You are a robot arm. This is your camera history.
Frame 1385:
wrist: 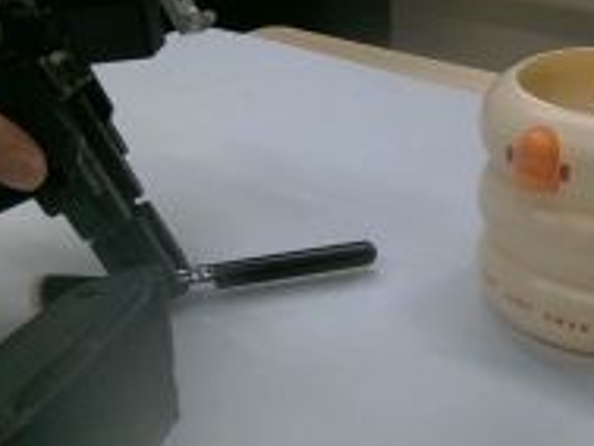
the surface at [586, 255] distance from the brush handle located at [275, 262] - 141 mm
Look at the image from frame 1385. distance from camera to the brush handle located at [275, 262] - 315 mm
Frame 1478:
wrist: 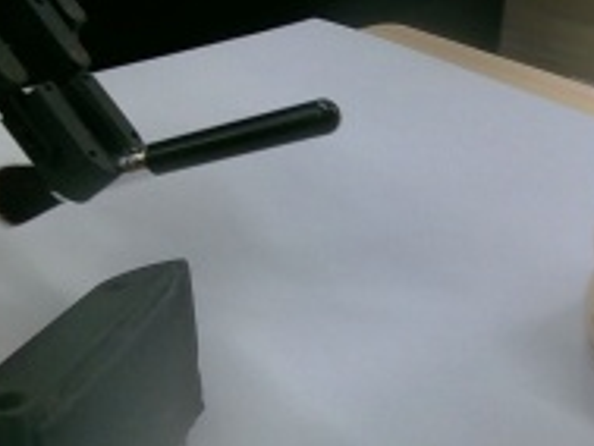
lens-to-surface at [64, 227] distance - 405 mm
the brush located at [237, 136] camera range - 235 mm
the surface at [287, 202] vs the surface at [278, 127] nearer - the surface at [278, 127]
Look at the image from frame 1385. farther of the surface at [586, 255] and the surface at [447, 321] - the surface at [447, 321]
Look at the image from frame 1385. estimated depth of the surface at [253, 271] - 314 mm
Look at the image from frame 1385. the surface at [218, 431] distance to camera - 250 mm
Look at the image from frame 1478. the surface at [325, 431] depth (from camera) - 257 mm
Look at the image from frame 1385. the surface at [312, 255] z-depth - 314 mm
